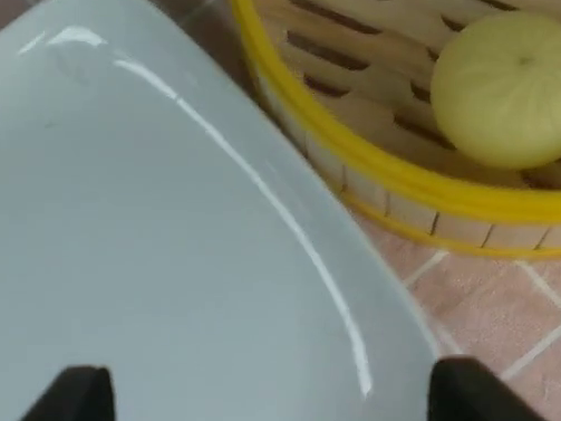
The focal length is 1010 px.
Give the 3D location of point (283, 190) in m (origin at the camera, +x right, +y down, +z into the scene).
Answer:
(0.001, -0.008, 0.392)

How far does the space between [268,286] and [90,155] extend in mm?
94

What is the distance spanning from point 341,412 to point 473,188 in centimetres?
9.7

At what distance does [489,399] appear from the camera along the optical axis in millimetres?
106

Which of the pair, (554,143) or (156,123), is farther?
(156,123)

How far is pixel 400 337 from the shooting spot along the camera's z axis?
36.7 cm

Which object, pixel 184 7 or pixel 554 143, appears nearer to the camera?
pixel 554 143

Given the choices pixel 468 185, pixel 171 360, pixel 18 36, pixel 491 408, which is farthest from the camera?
pixel 18 36

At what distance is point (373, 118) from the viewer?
389 millimetres

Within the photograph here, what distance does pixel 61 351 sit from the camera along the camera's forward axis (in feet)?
1.297

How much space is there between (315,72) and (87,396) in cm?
30.4

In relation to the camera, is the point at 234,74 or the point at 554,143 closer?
the point at 554,143

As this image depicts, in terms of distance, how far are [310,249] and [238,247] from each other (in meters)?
0.029

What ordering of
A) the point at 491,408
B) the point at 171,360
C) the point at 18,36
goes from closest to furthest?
the point at 491,408
the point at 171,360
the point at 18,36

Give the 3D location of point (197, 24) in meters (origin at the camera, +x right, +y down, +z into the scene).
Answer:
(-0.036, -0.081, 0.435)

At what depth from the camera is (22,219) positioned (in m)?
0.412

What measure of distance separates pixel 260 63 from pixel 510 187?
100 millimetres

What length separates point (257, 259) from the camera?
39.4 centimetres

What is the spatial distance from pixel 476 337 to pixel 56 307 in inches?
6.44

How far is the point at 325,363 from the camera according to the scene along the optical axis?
0.381m

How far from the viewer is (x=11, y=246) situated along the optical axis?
41.0 centimetres

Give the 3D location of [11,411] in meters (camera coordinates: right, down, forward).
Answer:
(-0.104, 0.078, 0.391)

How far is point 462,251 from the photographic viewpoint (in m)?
0.394
